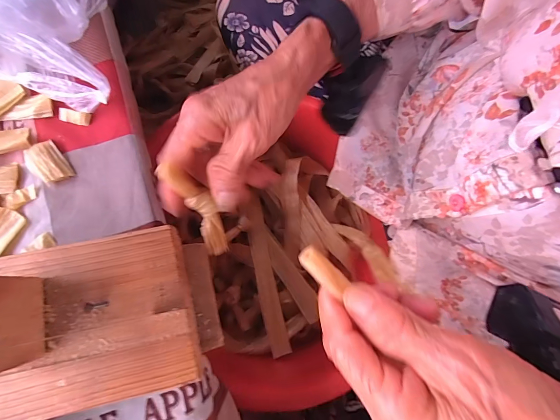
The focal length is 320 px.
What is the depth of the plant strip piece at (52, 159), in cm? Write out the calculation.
Opposite edges: (32, 145), (61, 181)
Real size ≈ 3.6 cm
Size in the image = √((61 - 32)² + (181 - 145)²) = 46 px
Depth = focal length · real size / size in the image = 320 · 3.6 / 46 = 25.0 cm
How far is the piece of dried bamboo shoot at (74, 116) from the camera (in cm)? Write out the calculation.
Opposite edges: (58, 113), (90, 120)
Real size ≈ 2.8 cm
Size in the image = √((90 - 58)² + (120 - 113)²) = 33 px
Depth = focal length · real size / size in the image = 320 · 2.8 / 33 = 27.2 cm
